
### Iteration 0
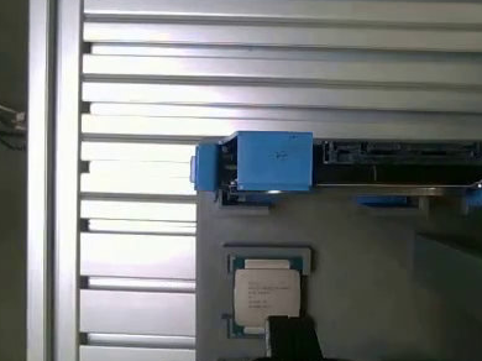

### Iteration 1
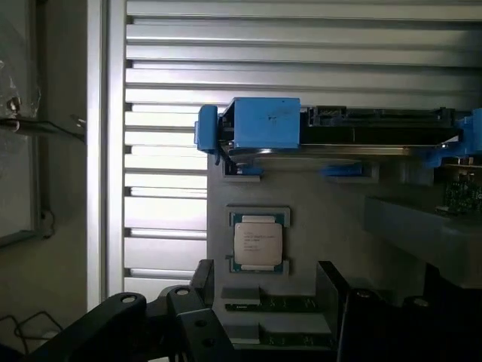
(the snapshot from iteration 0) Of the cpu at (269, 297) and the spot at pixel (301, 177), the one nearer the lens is the spot at pixel (301, 177).
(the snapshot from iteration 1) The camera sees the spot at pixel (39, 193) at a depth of 42 inches.

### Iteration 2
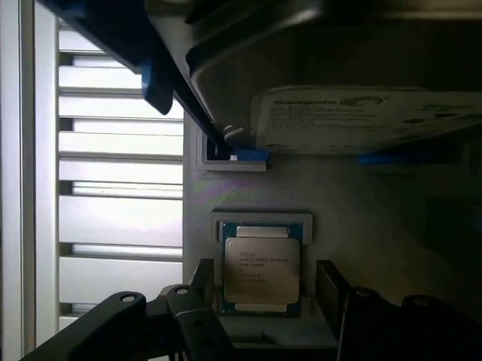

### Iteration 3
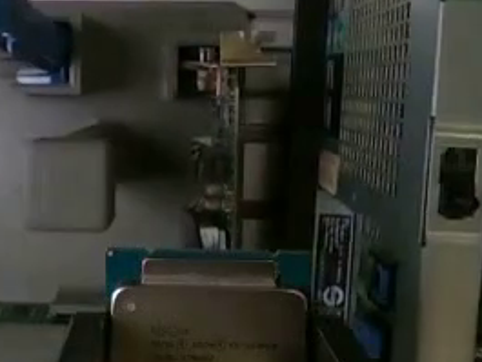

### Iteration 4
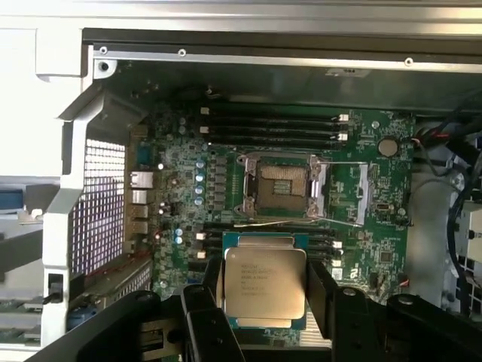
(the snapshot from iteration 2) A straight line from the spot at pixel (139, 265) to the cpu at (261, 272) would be 3 inches long.
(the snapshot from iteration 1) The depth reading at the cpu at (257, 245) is 10 inches.
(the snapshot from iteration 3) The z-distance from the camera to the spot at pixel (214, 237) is 12 inches.
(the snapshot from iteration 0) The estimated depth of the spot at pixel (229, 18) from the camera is 13 inches.
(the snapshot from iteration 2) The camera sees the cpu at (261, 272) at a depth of 6 inches.
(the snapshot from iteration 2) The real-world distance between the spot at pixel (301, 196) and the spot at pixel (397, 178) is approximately 2 inches.
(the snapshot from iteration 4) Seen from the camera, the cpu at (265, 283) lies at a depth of 5 inches.
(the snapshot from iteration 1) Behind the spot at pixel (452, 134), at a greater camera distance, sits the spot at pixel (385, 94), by 6 inches.
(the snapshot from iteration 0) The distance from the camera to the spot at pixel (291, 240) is 13 inches.
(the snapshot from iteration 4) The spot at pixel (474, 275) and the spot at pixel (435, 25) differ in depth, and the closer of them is the spot at pixel (435, 25).
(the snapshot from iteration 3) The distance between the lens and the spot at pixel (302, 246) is 14 inches.
